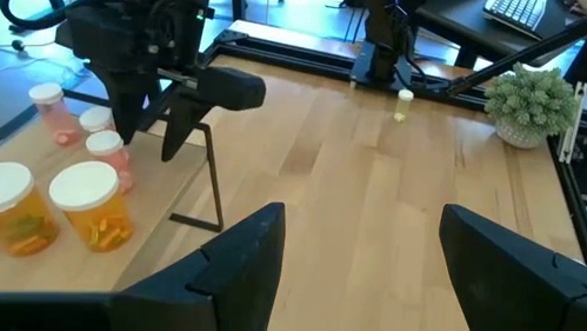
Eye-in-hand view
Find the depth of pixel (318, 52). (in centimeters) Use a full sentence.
The estimated depth of pixel (318, 52) from the camera is 91.9 centimeters.

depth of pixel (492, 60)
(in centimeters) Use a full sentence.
Pixel (492, 60) appears at a camera distance of 92.0 centimeters.

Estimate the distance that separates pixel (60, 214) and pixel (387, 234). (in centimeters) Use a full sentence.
The vector from pixel (60, 214) to pixel (387, 234) has a length of 39.2 centimeters.

